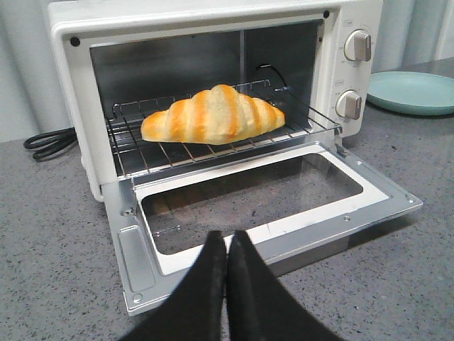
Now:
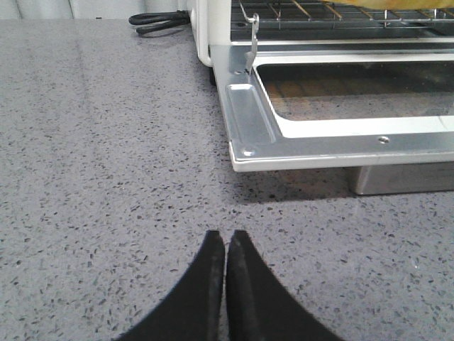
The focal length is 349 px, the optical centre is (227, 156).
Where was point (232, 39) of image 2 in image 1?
[118, 174]
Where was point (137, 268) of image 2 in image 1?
out of view
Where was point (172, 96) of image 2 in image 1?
[76, 231]
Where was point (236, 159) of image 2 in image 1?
[129, 308]
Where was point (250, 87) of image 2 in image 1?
[136, 227]
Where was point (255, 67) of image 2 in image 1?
[140, 201]
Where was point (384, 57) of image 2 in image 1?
[236, 166]
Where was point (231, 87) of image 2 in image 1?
[121, 231]
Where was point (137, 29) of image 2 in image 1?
[34, 155]
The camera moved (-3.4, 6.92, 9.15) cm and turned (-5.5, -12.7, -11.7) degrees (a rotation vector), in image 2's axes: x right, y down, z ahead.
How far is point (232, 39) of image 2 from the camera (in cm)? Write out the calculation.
In image 1: (118, 174)
Lens distortion: small
Without the rotation = (118, 174) rotated by (5.5, 12.7, 11.7) degrees = (200, 127)
Parallax in y = 127 − 39 = 88 px
Pixels from centre = 127 − 156 = -29 px
Depth = (focal length × move down − pixels from centre × move ahead) ÷ parallax = (349 × 6.92 − (-29) × 9.15) ÷ 88 = (2415.08 − (-265.35)) ÷ 88 = 2680.43 ÷ 88 = 30.5 cm
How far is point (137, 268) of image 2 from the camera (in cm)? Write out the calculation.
In image 1: out of view, so can't triangulate
Depth ≈ 16.2 cm
